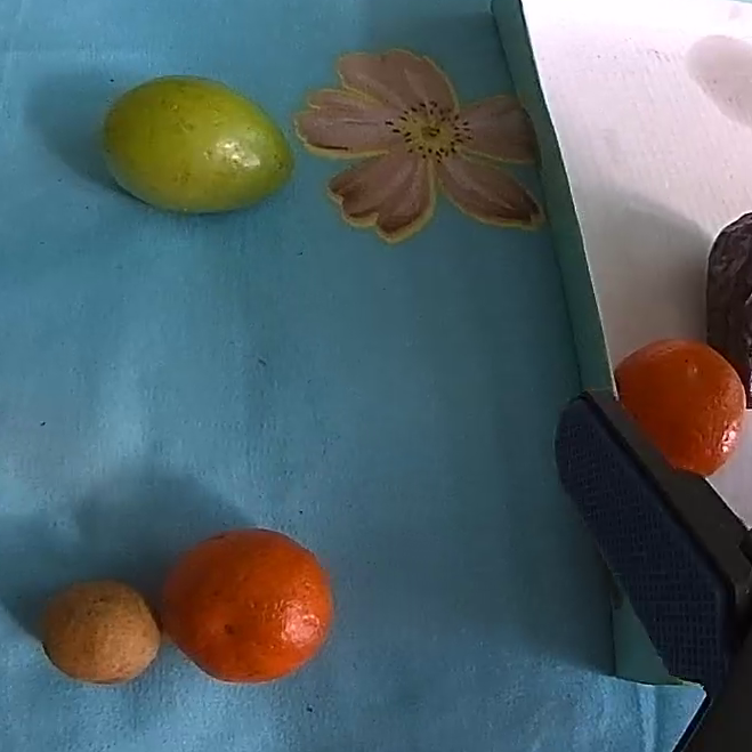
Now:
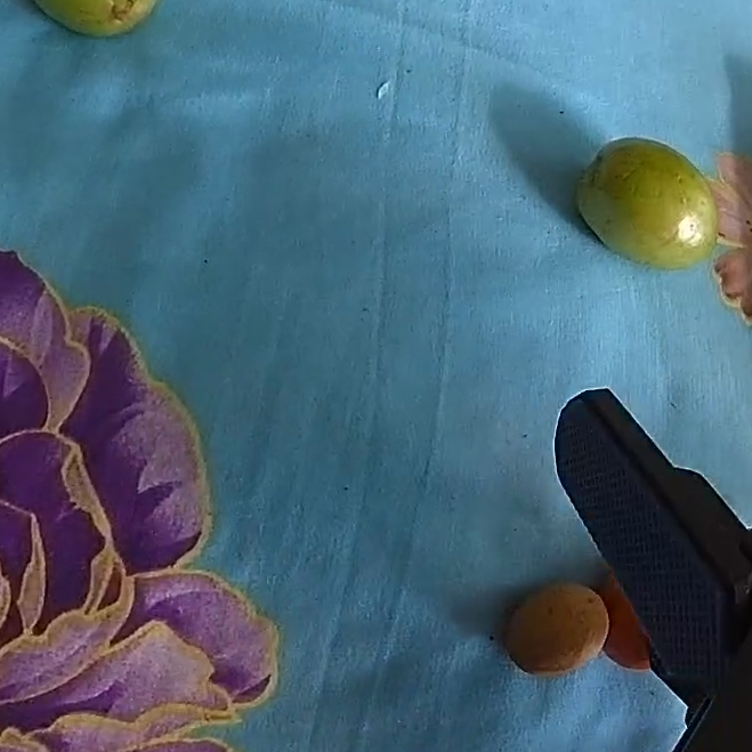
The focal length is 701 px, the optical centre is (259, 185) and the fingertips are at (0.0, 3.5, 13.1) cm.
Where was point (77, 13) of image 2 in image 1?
out of view
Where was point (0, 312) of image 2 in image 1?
out of view
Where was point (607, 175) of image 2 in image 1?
[107, 132]
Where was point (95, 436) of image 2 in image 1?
out of view
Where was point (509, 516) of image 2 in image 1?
[41, 510]
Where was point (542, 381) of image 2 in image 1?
[62, 366]
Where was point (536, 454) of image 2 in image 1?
[60, 443]
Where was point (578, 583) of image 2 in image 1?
[117, 580]
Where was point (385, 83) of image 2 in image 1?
out of view
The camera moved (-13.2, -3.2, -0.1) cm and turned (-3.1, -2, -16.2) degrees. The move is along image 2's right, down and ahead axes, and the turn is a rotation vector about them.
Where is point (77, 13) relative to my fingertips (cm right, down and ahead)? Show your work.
Same point in image 1: out of view, so can't triangulate
Estimated depth: about 19.7 cm
Right of the camera: about -5.4 cm
Down from the camera: about -5.1 cm
From the fingertips = (right, down, depth) - fingertips = (-5.4, -5.1, 19.7) - (0.0, 3.5, 13.1) = (-5.4, -8.6, 6.6) cm
Between the fingers? no
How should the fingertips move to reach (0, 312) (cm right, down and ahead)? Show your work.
Same point in image 1: out of view, so can't triangulate
Estimated depth: about 16.3 cm
Right of the camera: about -6.4 cm
Down from the camera: about 3.1 cm
From the fingertips = (right, down, depth) - fingertips = (-6.4, 3.1, 16.3) - (0.0, 3.5, 13.1) = (-6.4, -0.4, 3.2) cm
Between the fingers? no
